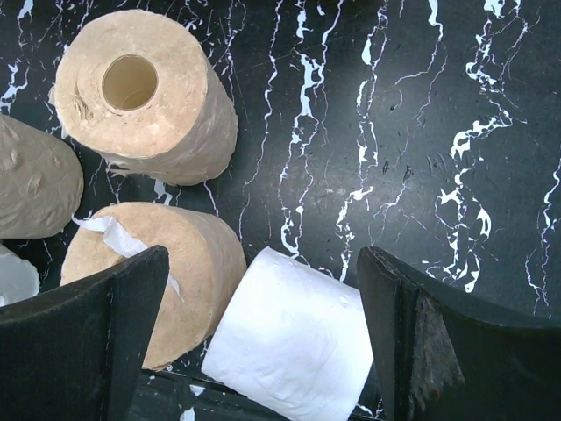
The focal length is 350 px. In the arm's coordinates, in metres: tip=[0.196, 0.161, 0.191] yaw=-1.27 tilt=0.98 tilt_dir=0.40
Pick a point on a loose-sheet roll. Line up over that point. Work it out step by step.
Loose-sheet roll: at (289, 346)
Spot straight below the gripper: (295, 249)
Gap right in the image ≈ 0.004 m
Gap up in the image ≈ -0.061 m
Image right, in the arm's axes = (cos(yaw), sin(yaw)) = (cos(-1.27), sin(-1.27)) = (0.296, -0.955)
Image up, in the arm's axes = (-sin(yaw), cos(yaw)) = (0.955, 0.296)
Move = gap right × image right + gap up × image up = 0.004 × (0.296, -0.955) + (-0.061) × (0.955, 0.296) = (-0.057, -0.022) m
New position = tip + move = (0.196, 0.161) + (-0.057, -0.022) = (0.139, 0.139) m
Length of the move = √((-0.057)² + (-0.022)²) = 0.061 m
Already lined up (within 0.02 m)? 0.061 ≥ 0.02, so no
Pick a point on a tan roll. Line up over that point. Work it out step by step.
Tan roll: at (138, 96)
Spot straight below the gripper: (295, 249)
Gap right in the image ≈ -0.116 m
Gap up in the image ≈ 0.120 m
Image right, in the arm's axes = (cos(yaw), sin(yaw)) = (cos(-1.27), sin(-1.27)) = (0.296, -0.955)
Image up, in the arm's axes = (-sin(yaw), cos(yaw)) = (0.955, 0.296)
Move = gap right × image right + gap up × image up = -0.116 × (0.296, -0.955) + 0.120 × (0.955, 0.296) = (0.080, 0.146) m
New position = tip + move = (0.196, 0.161) + (0.080, 0.146) = (0.276, 0.307) m
Length of the move = √(0.080² + 0.146²) = 0.166 m
Already lined up (within 0.02 m)? 0.166 ≥ 0.02, so no
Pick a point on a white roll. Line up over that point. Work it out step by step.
White roll: at (18, 274)
Spot straight below the gripper: (295, 249)
Gap right in the image ≈ -0.250 m
Gap up in the image ≈ -0.023 m
Image right, in the arm's axes = (cos(yaw), sin(yaw)) = (cos(-1.27), sin(-1.27)) = (0.296, -0.955)
Image up, in the arm's axes = (-sin(yaw), cos(yaw)) = (0.955, 0.296)
Move = gap right × image right + gap up × image up = -0.250 × (0.296, -0.955) + (-0.023) × (0.955, 0.296) = (-0.096, 0.232) m
New position = tip + move = (0.196, 0.161) + (-0.096, 0.232) = (0.100, 0.393) m
Length of the move = √((-0.096)² + 0.232²) = 0.251 m
Already lined up (within 0.02 m)? 0.251 ≥ 0.02, so no
